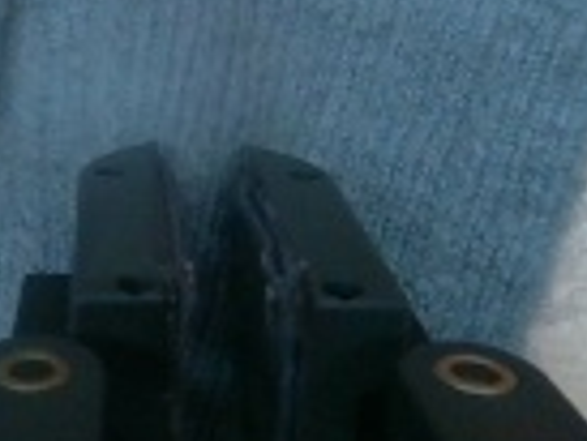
1. Do you think the point at column 267, row 233 or the point at column 533, row 100 is closer to the camera?
a) the point at column 267, row 233 b) the point at column 533, row 100
a
2. how far away is the point at column 550, row 109 from the camera in this shot
a) 7.0in b) 4.3in c) 11.4in
b
3. Is the point at column 6, row 259 in front of the point at column 572, row 327, as seen from the camera?
a) No b) Yes
b
4. The point at column 362, row 62 vs the point at column 126, row 383: how much deeper into the scene is the first?
a) 1.5in b) 2.1in
a
